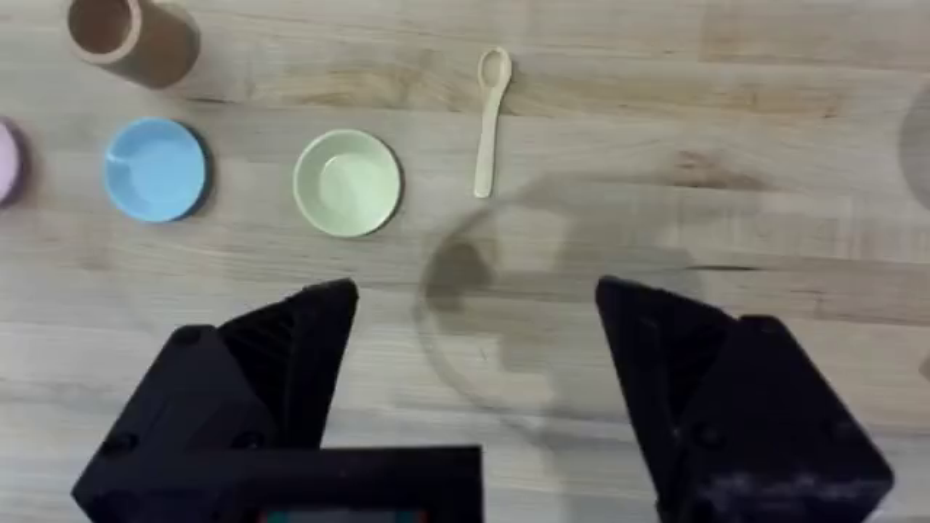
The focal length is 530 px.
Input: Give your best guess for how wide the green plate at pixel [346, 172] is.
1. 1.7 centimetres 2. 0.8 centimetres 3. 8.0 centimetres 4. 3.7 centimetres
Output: 3
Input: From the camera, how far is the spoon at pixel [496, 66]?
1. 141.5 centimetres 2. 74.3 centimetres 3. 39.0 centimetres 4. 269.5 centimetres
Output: 3
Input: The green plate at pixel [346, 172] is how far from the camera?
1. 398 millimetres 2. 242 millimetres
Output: 1
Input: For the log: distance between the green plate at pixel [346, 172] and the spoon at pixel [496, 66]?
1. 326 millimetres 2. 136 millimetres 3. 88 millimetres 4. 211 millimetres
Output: 2
